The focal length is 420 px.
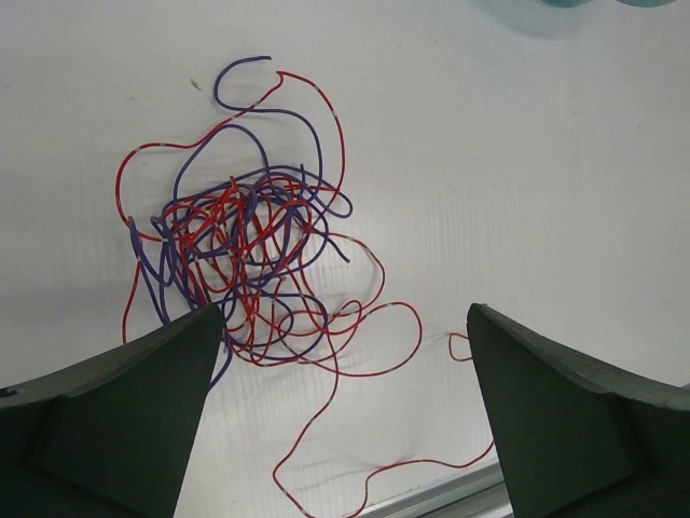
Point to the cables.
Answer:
(238, 255)

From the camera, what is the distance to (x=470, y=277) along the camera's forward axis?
307mm

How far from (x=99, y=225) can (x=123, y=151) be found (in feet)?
0.128

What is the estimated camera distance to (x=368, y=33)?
26.5cm

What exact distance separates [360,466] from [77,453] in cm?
23.6

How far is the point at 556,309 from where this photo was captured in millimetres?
345

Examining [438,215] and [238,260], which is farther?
[438,215]

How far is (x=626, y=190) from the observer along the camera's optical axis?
0.375 m

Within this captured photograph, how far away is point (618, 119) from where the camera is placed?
367 millimetres

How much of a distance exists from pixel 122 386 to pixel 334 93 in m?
0.219

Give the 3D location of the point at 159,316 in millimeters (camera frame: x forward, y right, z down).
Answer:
(223, -100, 27)

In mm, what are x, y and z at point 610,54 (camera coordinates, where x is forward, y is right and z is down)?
(359, 226, -181)

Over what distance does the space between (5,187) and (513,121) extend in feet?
1.044

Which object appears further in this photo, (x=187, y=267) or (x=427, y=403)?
(x=427, y=403)

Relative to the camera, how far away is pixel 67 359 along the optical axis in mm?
208

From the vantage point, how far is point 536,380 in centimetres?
9.6

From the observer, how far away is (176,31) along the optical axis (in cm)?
22.0

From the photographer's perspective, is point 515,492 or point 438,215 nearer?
point 515,492
